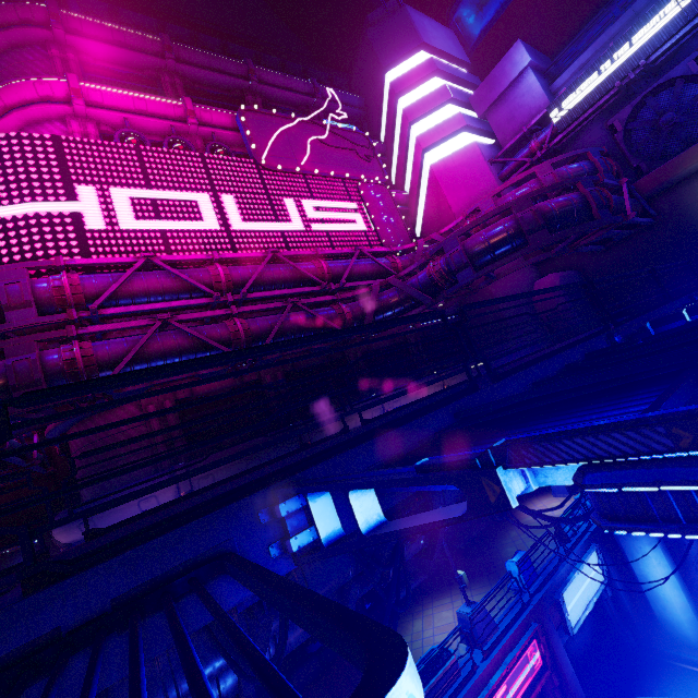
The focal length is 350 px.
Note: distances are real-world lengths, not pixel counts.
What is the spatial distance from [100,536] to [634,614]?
66.9ft

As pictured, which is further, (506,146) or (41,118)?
(506,146)

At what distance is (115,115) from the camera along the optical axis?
56.3 ft

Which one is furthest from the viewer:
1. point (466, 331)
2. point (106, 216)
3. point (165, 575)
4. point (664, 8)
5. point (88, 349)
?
point (664, 8)

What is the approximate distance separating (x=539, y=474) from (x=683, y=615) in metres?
19.7

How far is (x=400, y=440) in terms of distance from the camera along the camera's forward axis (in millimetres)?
3779

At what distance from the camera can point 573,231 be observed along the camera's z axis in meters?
13.2

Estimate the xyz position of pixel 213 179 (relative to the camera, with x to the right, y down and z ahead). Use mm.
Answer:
(-6748, -8428, 17344)

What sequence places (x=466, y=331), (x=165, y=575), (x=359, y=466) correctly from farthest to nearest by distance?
(x=466, y=331), (x=359, y=466), (x=165, y=575)

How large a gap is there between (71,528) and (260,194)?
16546 millimetres

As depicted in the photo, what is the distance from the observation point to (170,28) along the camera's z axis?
90.9ft

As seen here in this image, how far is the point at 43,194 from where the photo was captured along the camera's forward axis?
43.6ft

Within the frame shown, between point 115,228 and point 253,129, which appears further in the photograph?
point 253,129

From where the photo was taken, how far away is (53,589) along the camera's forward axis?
2.11 m

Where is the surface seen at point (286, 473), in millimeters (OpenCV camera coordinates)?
(-568, 1131, 3162)

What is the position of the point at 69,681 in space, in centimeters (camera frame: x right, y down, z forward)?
(-161, 192, 201)

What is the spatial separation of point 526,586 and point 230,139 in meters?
26.9

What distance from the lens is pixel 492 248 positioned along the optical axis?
1405cm

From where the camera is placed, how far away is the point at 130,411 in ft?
45.2

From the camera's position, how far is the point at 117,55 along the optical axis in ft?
61.8

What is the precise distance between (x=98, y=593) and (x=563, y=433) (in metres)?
2.82

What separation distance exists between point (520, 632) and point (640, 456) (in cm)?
1509

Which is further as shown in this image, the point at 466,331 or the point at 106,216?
the point at 106,216
